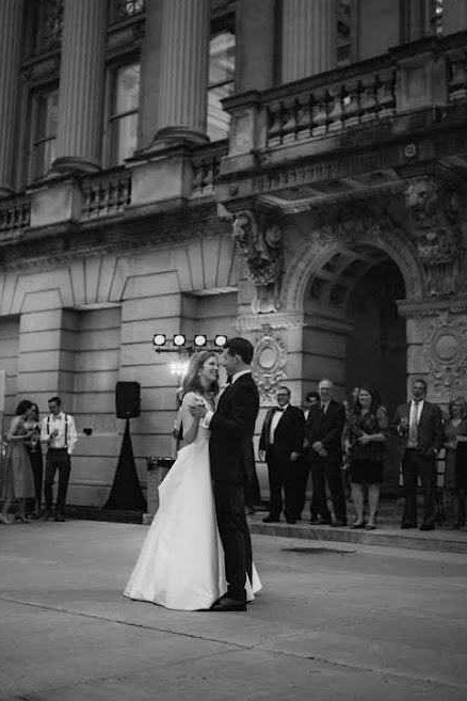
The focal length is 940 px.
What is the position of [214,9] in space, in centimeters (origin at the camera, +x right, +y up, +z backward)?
(-47, 854, -2301)

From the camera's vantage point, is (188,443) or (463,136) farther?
(463,136)

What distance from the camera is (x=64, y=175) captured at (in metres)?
21.0

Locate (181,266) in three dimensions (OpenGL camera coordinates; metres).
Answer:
(-1.05, 1.71, -18.94)

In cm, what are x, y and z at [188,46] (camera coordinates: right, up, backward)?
(-97, 652, -1977)

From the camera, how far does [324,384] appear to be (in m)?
14.4

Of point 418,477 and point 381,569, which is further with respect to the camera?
point 418,477

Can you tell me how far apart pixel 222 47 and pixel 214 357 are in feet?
57.0

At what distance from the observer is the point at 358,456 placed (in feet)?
43.9

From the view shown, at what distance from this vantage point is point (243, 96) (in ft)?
55.1

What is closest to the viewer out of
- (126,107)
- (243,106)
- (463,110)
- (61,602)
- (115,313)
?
(61,602)

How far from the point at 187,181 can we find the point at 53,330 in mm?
4960

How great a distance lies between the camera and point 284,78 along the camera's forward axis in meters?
17.8

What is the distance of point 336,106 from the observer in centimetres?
1577

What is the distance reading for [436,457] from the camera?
1350cm

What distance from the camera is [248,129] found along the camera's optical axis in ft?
54.8

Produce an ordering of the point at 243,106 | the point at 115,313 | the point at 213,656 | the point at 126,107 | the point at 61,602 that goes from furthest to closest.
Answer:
the point at 126,107
the point at 115,313
the point at 243,106
the point at 61,602
the point at 213,656

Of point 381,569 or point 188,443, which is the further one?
point 381,569

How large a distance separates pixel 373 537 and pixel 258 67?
12.7 m

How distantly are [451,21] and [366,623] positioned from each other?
1212 cm

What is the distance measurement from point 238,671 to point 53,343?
55.0 ft

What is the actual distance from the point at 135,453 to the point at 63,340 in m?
3.52

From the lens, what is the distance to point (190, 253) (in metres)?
18.8
